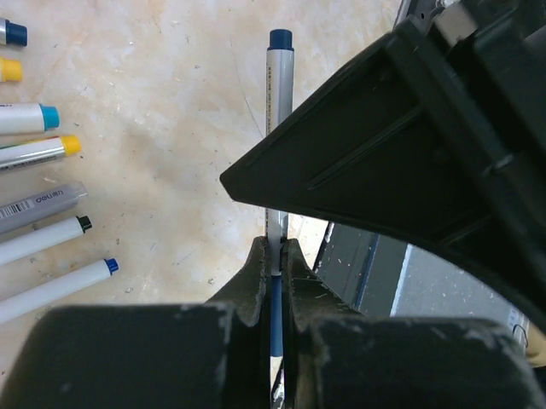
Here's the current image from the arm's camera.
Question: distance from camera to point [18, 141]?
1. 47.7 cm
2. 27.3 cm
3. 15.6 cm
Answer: 3

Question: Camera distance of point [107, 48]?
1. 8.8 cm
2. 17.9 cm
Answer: 2

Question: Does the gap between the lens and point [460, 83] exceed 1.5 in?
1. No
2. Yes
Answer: 2

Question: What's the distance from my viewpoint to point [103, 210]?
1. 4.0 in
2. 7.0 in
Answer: 2

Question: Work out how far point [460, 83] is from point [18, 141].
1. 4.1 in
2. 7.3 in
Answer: 2

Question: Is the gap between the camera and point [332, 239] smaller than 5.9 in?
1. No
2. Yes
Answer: 1

